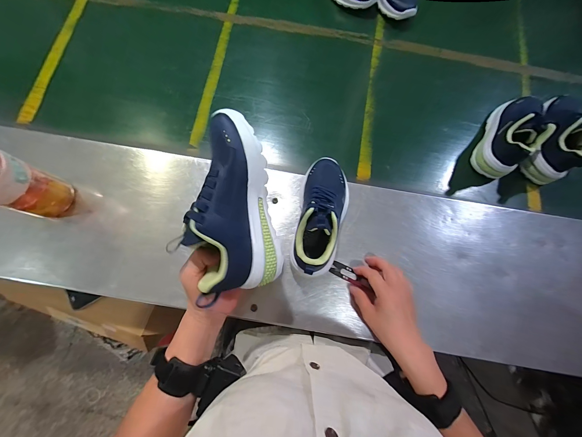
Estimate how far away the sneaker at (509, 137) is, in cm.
49.4
